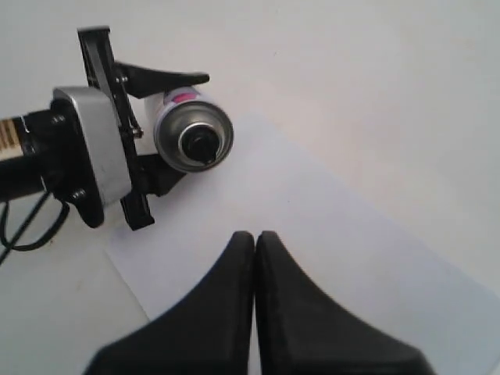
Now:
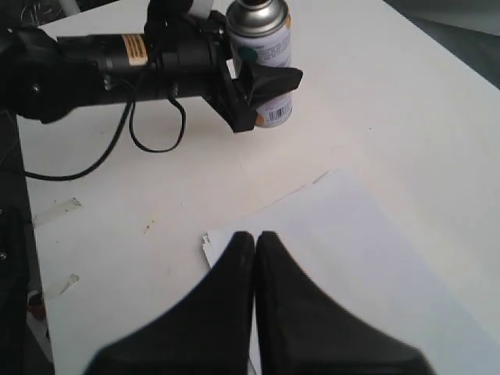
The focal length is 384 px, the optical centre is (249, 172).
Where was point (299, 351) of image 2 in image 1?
on the gripper
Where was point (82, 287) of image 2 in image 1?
out of view
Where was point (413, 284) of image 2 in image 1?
[349, 220]
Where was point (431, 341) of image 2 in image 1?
[379, 283]
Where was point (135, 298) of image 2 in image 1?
[48, 325]
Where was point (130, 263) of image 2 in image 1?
[37, 287]
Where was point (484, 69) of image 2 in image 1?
out of view
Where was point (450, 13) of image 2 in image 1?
out of view
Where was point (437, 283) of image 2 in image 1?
[376, 210]
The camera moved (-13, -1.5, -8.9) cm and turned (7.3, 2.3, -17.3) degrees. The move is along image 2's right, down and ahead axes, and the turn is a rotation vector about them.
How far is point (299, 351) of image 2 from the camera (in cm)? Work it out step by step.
In image 1: it moves with the camera, so can't triangulate
Depth ≈ 5.6 cm
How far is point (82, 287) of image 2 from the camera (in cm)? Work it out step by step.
In image 1: out of view, so can't triangulate
Depth ≈ 47.2 cm
